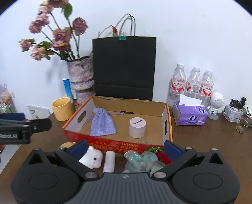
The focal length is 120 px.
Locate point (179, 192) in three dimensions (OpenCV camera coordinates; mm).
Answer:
(24, 36, 40)

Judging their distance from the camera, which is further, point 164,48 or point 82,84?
point 82,84

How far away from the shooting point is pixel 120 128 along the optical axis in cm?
43.9

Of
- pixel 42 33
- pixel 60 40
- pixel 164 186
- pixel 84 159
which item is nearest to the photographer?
pixel 164 186

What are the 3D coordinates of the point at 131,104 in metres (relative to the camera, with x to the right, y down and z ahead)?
(0.024, -0.038, 0.490)

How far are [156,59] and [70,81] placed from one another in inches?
16.32

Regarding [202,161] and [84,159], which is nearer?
[202,161]

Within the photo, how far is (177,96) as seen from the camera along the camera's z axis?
486mm

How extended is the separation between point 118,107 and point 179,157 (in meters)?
0.452

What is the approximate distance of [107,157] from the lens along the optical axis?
0.989 ft

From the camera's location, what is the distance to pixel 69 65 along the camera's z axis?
1.509 ft

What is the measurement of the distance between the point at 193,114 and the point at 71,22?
749 millimetres

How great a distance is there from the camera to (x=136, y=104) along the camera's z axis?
486 millimetres

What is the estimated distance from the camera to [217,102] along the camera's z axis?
433 millimetres

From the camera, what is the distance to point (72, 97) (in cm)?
62.2

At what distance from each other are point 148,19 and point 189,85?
1.149 feet

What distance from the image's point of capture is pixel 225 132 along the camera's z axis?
0.385 metres
